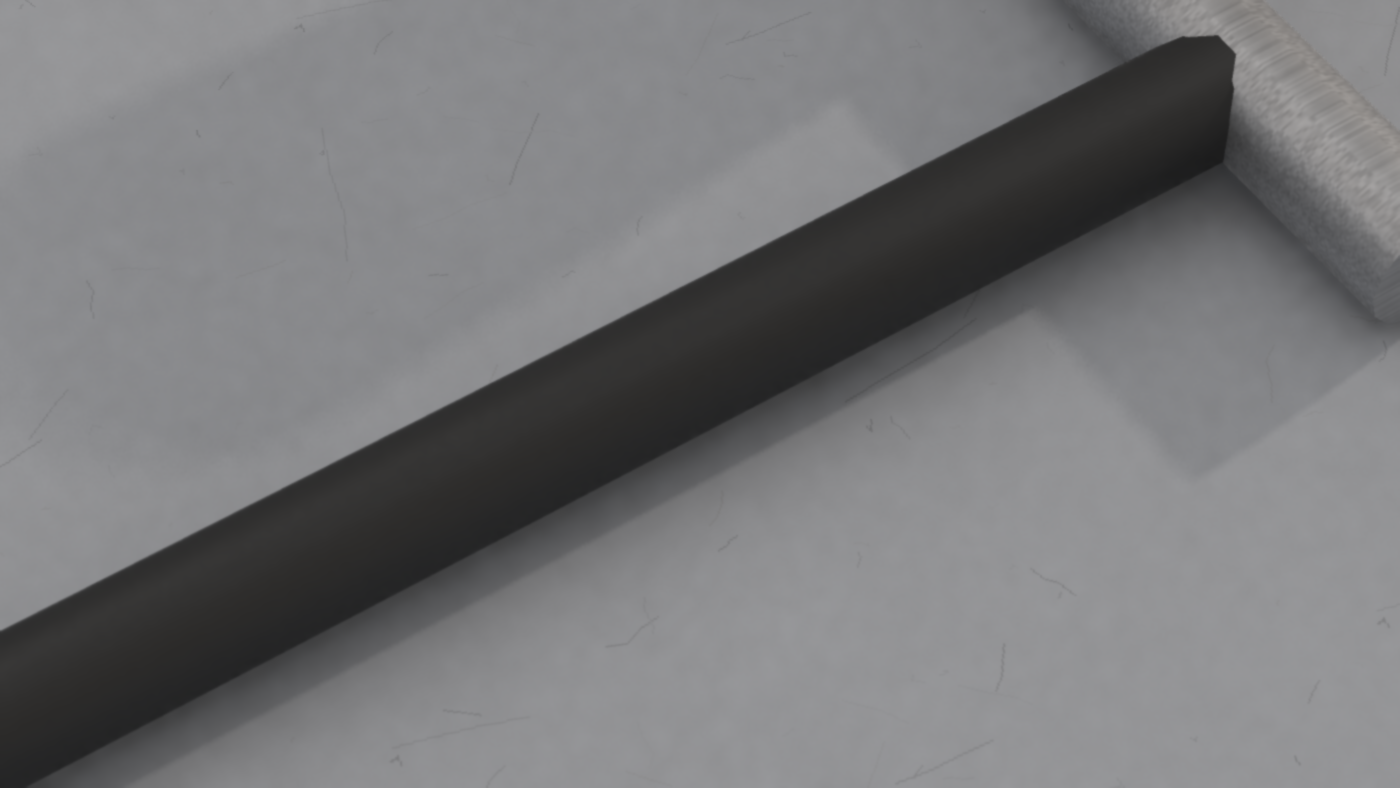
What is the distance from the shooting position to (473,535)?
24.32 inches

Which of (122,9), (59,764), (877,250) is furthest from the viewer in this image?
(122,9)

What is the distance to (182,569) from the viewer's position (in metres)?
0.60

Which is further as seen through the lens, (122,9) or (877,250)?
(122,9)

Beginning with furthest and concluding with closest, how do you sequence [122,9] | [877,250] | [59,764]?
[122,9]
[877,250]
[59,764]

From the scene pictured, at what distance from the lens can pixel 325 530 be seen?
1.987ft

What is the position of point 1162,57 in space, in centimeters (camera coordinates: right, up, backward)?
(8.5, 6.2, -67.1)

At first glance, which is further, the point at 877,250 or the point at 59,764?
the point at 877,250

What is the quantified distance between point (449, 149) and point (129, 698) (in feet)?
0.47

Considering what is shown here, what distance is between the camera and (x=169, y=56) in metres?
0.70

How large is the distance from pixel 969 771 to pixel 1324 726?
60 mm

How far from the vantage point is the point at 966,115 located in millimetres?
695

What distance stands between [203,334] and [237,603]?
8.0 centimetres

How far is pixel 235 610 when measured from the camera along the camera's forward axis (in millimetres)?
599

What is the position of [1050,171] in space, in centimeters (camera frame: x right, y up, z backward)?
(6.3, 4.0, -65.5)

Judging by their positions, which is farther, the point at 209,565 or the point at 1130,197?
the point at 1130,197

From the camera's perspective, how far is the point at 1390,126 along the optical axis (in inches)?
26.02

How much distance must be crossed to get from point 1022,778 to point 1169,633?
0.129 feet

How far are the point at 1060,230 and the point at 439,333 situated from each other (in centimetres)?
11.4

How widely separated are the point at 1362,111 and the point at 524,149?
0.512ft

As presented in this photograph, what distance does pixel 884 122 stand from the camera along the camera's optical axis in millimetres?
694

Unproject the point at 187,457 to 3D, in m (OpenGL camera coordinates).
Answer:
(-0.091, -0.011, -0.646)

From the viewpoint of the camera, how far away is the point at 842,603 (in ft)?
2.06
